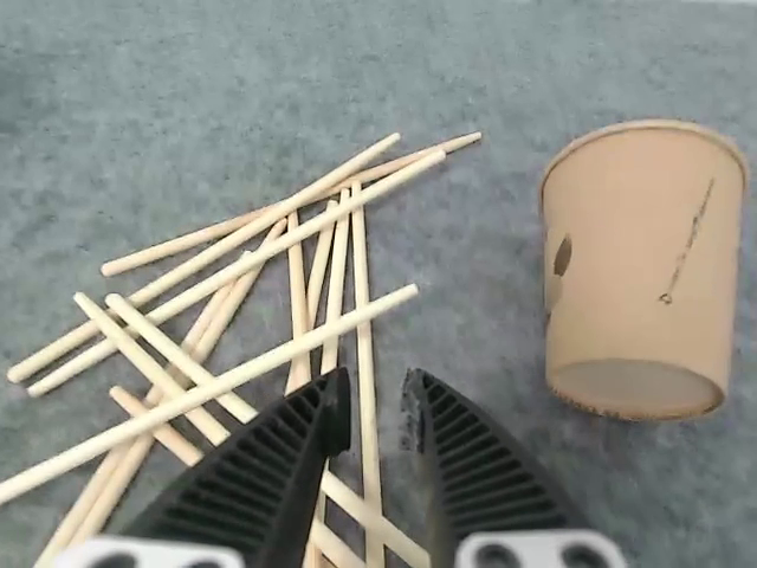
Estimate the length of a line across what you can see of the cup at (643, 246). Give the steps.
Actual size ≈ 9.8 cm
Opposite edges: (643, 120), (643, 419)
Apparent size = 419 - 120 = 299 px
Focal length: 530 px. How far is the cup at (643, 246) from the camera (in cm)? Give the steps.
Distance = focal length * actual size / apparent size = 530 * 9.8 / 299 = 17.4 cm
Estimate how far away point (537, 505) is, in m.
0.086
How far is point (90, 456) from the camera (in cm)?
17.4
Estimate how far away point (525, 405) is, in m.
0.194
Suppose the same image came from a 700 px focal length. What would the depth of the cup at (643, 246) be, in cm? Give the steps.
Distance = focal length * actual size / apparent size = 700 * 9.8 / 299 = 22.9 cm
